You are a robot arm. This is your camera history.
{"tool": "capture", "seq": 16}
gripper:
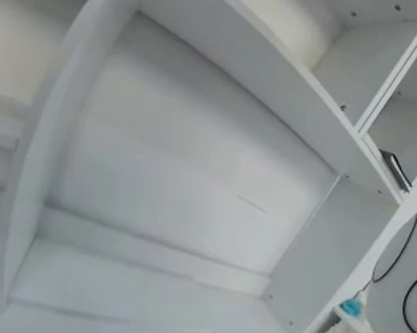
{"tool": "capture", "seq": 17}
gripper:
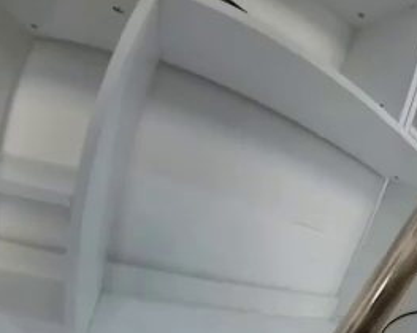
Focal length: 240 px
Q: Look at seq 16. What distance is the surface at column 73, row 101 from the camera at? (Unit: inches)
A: 19 inches
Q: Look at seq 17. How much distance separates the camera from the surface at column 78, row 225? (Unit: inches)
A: 11 inches
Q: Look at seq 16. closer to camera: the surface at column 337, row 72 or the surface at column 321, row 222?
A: the surface at column 337, row 72
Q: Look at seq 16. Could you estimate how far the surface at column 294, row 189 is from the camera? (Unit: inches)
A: 27 inches
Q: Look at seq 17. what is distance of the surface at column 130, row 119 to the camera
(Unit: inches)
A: 17 inches
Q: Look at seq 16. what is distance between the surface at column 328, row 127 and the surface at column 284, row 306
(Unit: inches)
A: 21 inches
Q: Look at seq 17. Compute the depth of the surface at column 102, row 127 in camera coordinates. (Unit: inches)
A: 11 inches
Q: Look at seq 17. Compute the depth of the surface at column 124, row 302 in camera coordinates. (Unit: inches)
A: 19 inches
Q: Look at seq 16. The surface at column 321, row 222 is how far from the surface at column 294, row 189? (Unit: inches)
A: 5 inches
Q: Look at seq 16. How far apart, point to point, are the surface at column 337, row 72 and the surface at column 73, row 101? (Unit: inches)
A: 21 inches
